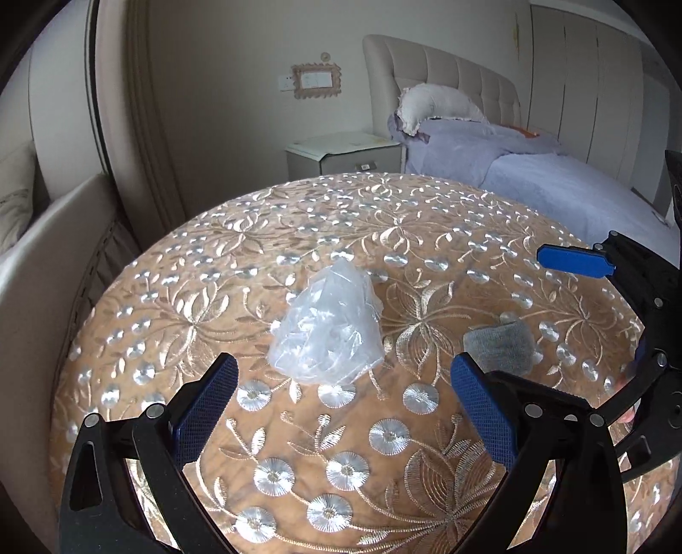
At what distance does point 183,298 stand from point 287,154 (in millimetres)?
1156

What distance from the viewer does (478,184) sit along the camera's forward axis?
899 mm

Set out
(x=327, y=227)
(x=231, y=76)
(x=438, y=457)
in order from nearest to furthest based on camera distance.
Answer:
(x=438, y=457)
(x=327, y=227)
(x=231, y=76)

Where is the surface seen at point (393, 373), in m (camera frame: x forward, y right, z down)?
(0.175, 0.036, 0.062)

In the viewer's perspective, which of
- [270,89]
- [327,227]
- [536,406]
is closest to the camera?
[536,406]

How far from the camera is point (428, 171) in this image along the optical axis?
3.554 feet

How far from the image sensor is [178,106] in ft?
2.464

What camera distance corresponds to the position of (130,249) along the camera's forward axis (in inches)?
21.91

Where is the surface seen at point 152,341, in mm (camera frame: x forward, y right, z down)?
(194, -176, 52)

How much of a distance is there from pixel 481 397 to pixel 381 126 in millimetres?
1462

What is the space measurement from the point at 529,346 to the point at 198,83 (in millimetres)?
1307

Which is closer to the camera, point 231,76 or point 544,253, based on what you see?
point 544,253

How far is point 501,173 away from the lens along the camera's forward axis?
2.633ft

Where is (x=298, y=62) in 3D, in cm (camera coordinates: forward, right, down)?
(92.0, -21.3, -108.1)

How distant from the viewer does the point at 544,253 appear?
0.141 m

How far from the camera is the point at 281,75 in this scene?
36.45 inches

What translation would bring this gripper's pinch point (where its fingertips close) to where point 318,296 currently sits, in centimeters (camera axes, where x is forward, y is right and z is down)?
(1.9, -1.3, -2.8)

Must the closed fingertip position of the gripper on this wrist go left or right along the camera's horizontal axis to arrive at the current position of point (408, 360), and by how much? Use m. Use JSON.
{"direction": "right", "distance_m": 0.048}

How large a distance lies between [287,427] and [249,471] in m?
0.039

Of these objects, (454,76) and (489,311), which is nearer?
(489,311)

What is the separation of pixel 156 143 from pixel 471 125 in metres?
1.438

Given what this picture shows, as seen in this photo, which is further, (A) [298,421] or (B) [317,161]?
(B) [317,161]

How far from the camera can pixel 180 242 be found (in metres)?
0.317

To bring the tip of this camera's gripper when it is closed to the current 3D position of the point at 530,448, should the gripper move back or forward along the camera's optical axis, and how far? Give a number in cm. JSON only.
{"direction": "back", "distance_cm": 8.3}

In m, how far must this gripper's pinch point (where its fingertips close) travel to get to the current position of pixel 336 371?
0.018

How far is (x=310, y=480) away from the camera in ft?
0.399

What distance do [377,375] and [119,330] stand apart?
26.3 centimetres
